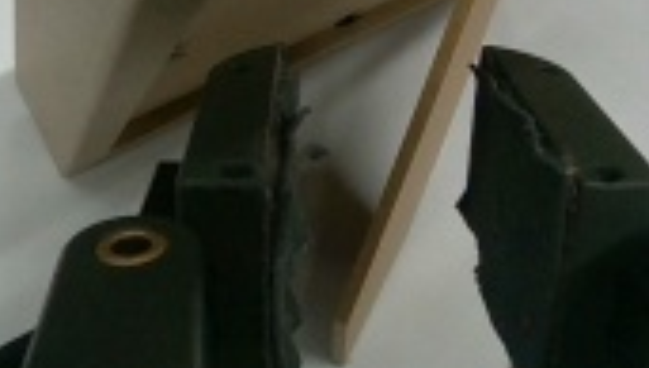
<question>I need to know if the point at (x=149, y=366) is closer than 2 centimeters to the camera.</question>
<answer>No</answer>
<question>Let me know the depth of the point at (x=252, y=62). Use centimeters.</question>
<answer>~10.1 centimeters</answer>
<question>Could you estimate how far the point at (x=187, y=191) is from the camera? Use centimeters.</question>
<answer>~7.6 centimeters</answer>
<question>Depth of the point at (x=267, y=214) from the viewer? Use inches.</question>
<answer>~3.1 inches</answer>
